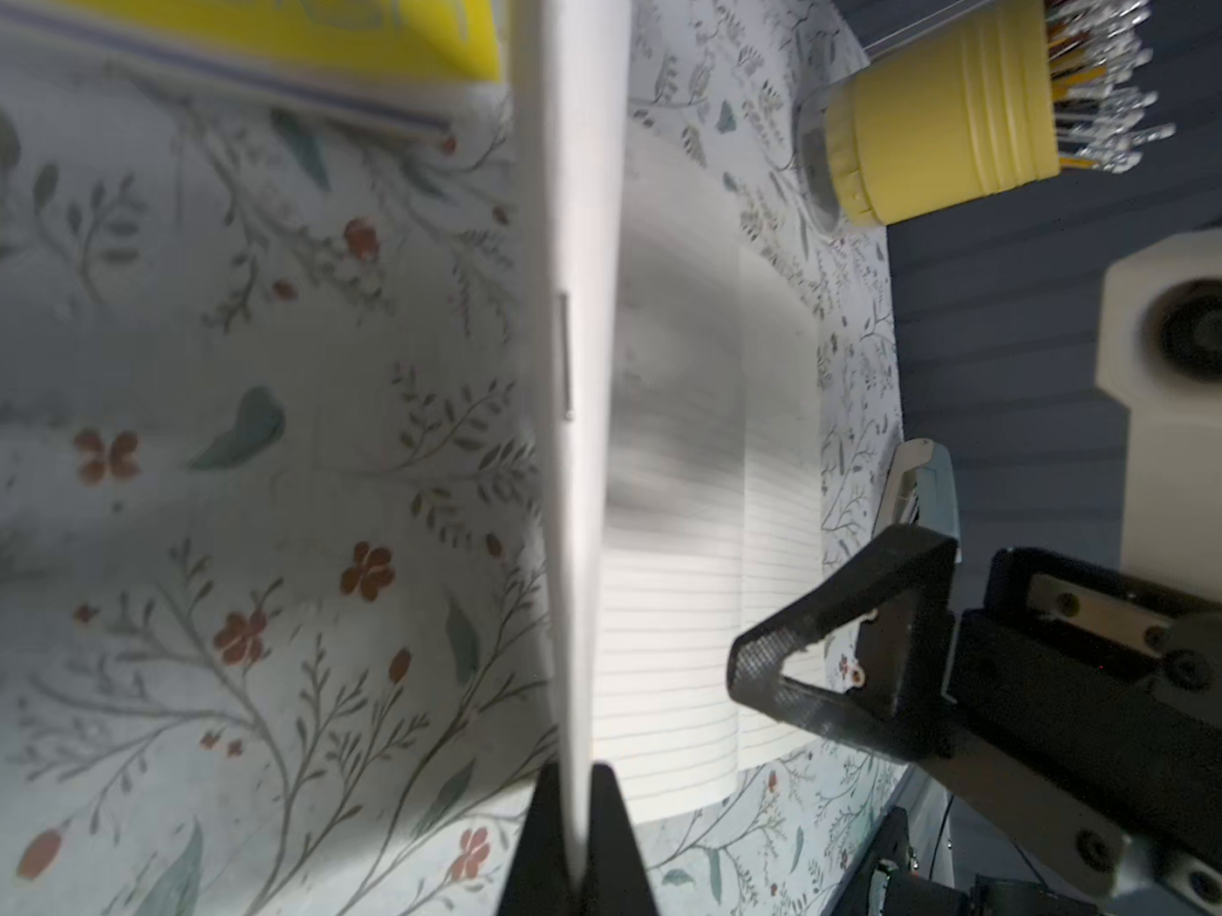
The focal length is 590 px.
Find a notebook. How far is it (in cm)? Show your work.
Location: (695, 283)
Opposite edges: (695, 807), (734, 197)
Apparent span = √((734 − 695)² + (807 − 197)²) = 611 px
Physical span ≈ 32.1 cm
Distance from the camera = focal length × physical span / apparent span = 590 × 32.1 / 611 = 31.0 cm
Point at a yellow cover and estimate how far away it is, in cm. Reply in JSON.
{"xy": [364, 8], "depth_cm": 15.1}
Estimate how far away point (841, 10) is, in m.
0.641
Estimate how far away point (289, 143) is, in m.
0.164
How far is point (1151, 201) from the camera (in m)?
0.568
